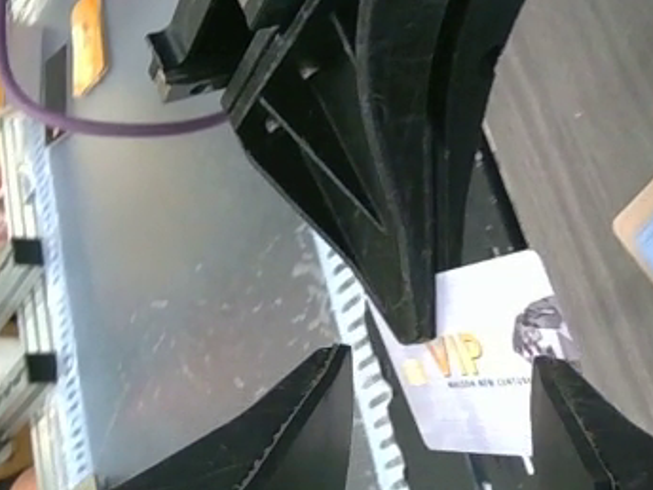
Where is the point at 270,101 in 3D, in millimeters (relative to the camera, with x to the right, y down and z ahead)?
(-13, -36, 215)

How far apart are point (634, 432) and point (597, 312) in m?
0.238

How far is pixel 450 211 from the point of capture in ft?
0.695

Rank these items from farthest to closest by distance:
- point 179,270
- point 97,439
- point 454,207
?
point 97,439, point 179,270, point 454,207

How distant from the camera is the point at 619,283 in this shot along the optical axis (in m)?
0.316

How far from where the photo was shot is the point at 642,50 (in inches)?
12.43

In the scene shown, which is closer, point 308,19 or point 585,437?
point 585,437

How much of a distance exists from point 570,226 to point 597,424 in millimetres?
250

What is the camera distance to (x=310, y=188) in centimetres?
23.4

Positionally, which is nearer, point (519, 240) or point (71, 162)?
point (519, 240)

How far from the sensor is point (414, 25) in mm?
175

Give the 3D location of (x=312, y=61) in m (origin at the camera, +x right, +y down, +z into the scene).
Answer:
(-0.003, -0.045, 0.205)

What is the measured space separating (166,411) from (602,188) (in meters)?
0.383

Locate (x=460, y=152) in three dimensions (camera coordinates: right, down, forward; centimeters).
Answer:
(3.4, -2.3, 20.7)

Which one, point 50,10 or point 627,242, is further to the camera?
point 50,10

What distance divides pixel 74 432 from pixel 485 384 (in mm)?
583

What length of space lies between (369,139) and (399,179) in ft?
0.046

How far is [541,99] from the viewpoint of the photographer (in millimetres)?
355

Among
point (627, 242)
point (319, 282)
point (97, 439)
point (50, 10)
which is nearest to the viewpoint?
point (627, 242)

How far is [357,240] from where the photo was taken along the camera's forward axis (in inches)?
9.05

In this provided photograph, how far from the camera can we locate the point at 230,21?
0.688ft

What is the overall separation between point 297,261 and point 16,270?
1.412 feet

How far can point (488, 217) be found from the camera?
0.375 metres
